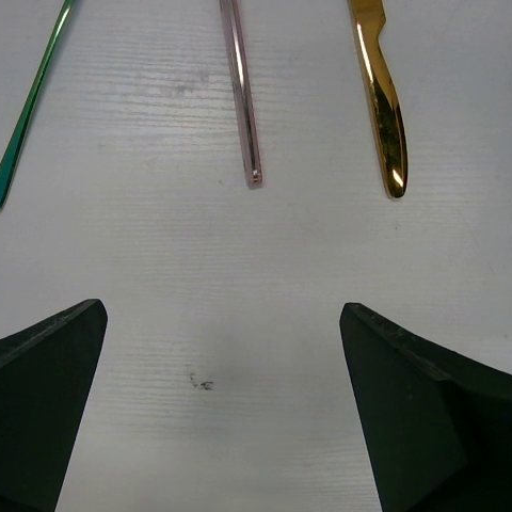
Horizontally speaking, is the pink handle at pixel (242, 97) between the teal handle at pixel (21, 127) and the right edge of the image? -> yes
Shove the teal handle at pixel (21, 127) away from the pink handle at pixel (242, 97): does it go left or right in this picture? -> left
